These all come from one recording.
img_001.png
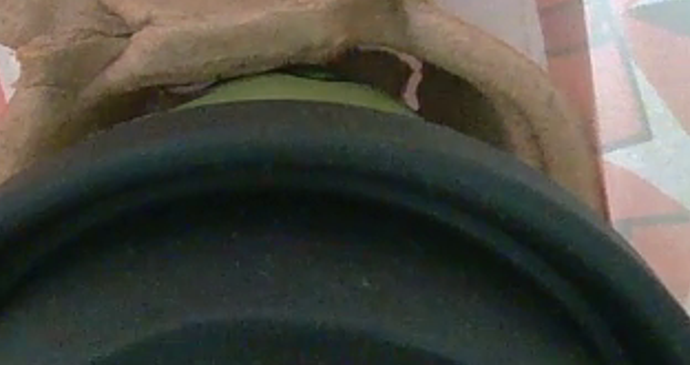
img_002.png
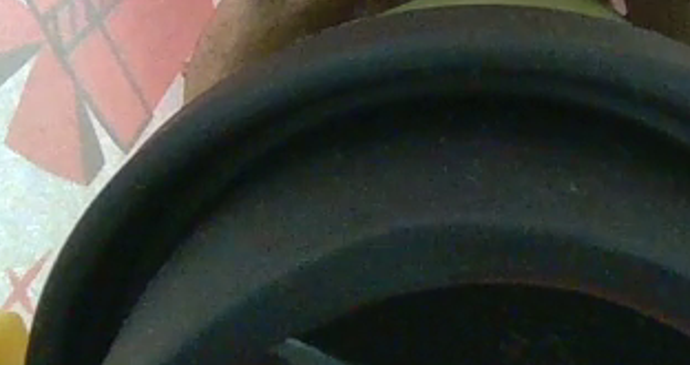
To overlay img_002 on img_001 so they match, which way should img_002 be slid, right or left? left
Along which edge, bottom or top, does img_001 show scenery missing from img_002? top
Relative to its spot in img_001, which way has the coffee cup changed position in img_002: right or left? right
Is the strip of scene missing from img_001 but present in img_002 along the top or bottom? bottom
